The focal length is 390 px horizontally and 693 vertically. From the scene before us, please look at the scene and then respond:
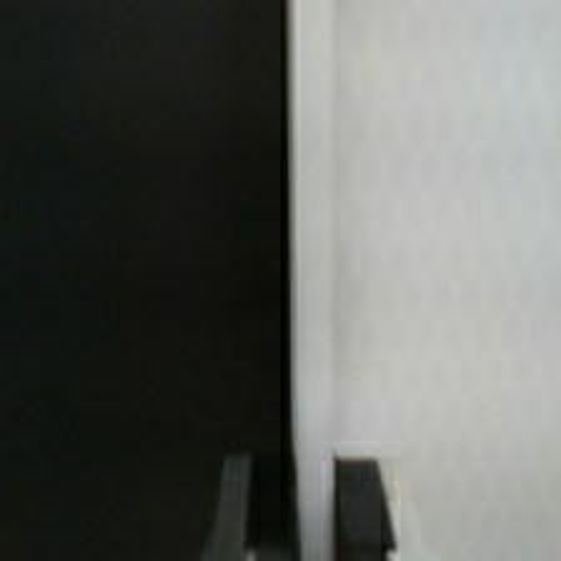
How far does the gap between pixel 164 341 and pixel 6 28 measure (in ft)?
0.18

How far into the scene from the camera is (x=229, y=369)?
0.338 feet

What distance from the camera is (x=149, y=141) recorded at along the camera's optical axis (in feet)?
0.31

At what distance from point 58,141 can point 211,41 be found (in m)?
0.04

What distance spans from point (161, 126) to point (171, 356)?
0.03 meters

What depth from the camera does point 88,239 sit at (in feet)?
0.32

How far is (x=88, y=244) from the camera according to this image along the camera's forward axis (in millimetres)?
98

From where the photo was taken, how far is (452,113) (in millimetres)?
100

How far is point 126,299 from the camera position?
0.327ft

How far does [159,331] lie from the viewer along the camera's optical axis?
10.1 centimetres

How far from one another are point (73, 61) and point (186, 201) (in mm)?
31

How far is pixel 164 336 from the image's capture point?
0.10 m

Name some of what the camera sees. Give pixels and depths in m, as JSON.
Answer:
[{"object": "slab", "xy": [427, 251], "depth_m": 0.101}, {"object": "dark table", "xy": [126, 251], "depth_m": 0.098}]

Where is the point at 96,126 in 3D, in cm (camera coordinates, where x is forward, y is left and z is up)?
(9.4, 4.5, 2.0)

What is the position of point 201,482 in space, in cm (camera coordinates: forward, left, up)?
(10.7, 2.2, -3.1)
